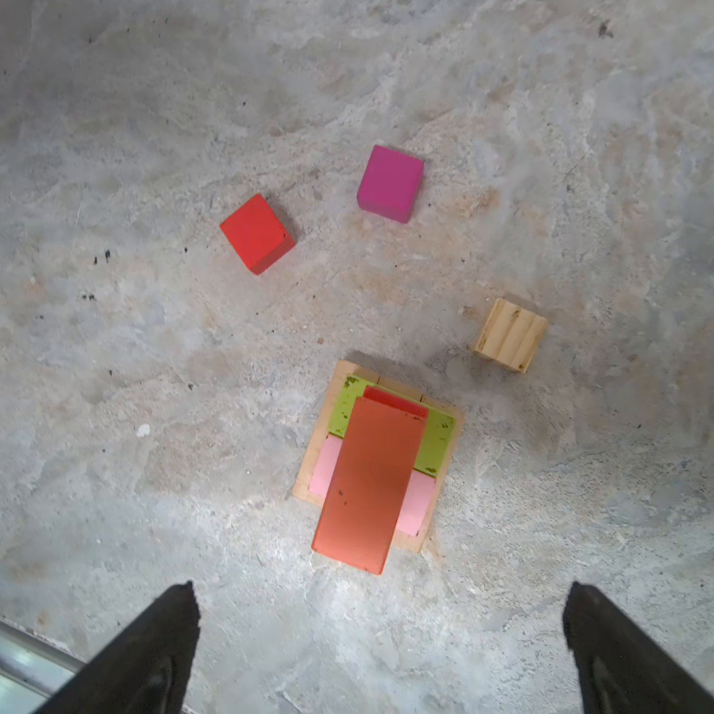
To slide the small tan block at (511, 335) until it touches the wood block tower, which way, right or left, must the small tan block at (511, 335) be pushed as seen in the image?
left
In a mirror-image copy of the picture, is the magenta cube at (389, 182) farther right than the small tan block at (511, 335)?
yes
